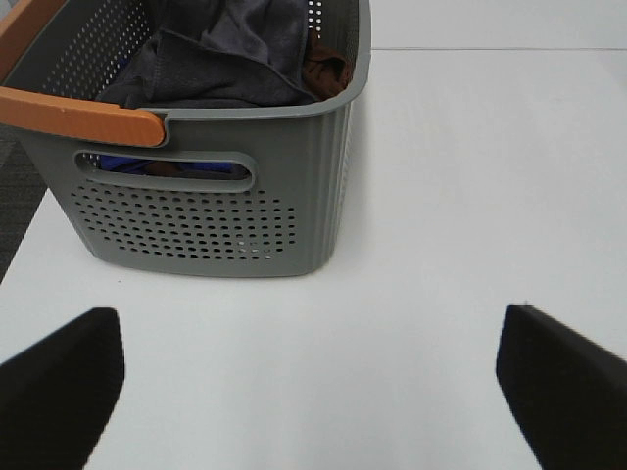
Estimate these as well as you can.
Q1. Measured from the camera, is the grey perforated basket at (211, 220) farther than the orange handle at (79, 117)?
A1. Yes

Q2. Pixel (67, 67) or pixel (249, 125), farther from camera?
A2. Pixel (67, 67)

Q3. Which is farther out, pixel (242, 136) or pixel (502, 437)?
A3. Pixel (502, 437)

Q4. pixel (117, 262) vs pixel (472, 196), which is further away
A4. Pixel (472, 196)

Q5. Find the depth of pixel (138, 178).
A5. Roughly 33.6 cm

